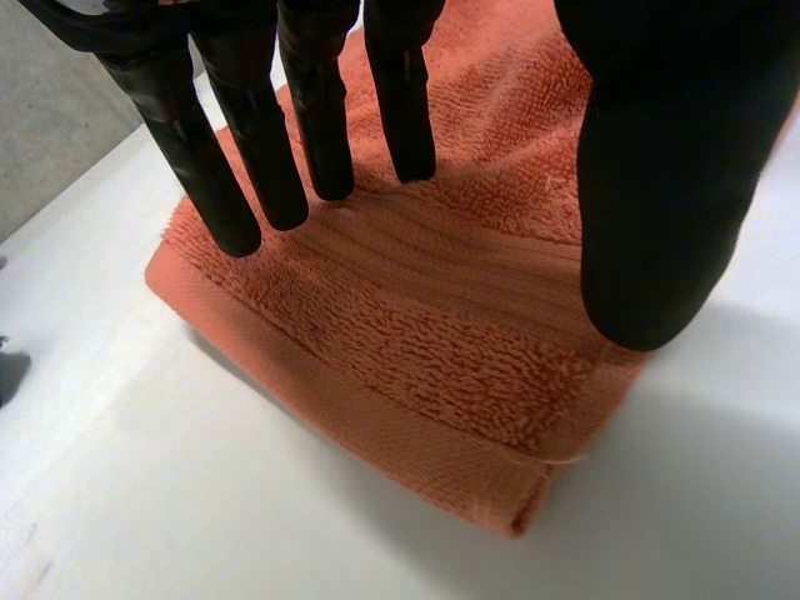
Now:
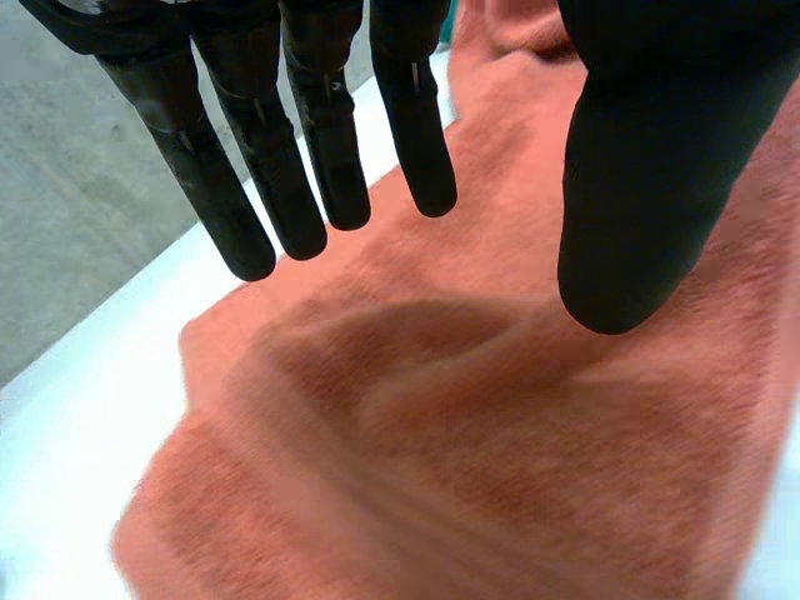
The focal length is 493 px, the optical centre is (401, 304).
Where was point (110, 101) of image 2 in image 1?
out of view
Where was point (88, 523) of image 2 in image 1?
[99, 311]
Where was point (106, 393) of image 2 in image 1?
[108, 224]
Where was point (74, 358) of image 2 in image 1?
[73, 206]
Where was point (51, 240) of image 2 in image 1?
[39, 90]
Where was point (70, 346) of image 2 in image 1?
[68, 198]
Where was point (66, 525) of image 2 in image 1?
[80, 315]
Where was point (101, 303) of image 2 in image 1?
[96, 162]
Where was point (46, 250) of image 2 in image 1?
[35, 100]
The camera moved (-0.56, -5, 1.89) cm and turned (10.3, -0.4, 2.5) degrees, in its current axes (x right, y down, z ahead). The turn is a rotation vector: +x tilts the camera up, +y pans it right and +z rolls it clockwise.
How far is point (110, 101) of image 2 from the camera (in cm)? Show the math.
Match in image 1: out of view, so can't triangulate
Depth ≈ 62.5 cm
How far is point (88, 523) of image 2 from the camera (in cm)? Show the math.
Match in image 1: (99, 311)
Lens distortion: small
Corrected for the turn = (99, 311) rotated by (-10.3, 0.4, -2.5) degrees = (100, 414)
Disparity in y = 414 - 523 = -109 px
Pixels from centre = 414 - 304 = 110 px
Depth = (focal length · move down - pixels from centre · move ahead) / disparity = (493 · (-5) - 110 · 1.89) / (-109) = (-2465 - 207.9) / (-109) = -2672.9 / (-109) = 24.5 cm
